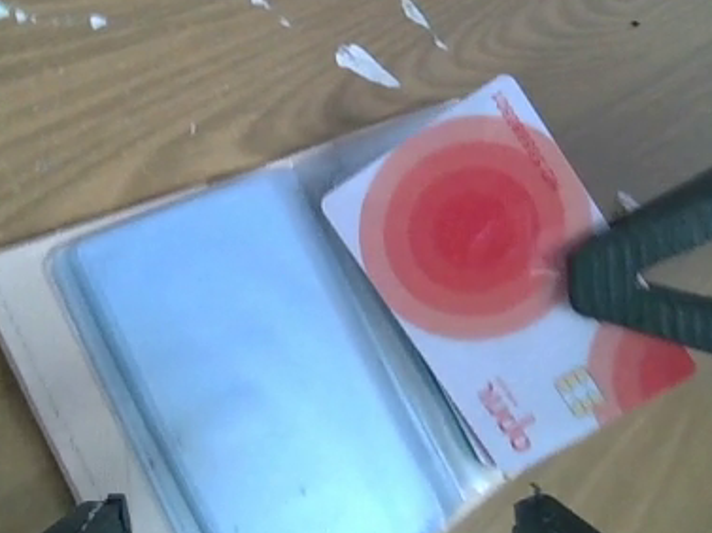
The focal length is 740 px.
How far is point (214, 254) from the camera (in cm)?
17.3
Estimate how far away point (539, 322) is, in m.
0.174
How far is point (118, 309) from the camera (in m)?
0.159
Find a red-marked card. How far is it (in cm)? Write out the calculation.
Position in the image: (459, 222)
Edge pixels: (414, 137), (597, 426)
Size in the image = sqrt((597 - 414)^2 + (426 - 137)^2) = 342 px
Actual size: about 8.2 cm
Depth = focal length * actual size / size in the image = 740 * 8.2 / 342 = 17.7 cm
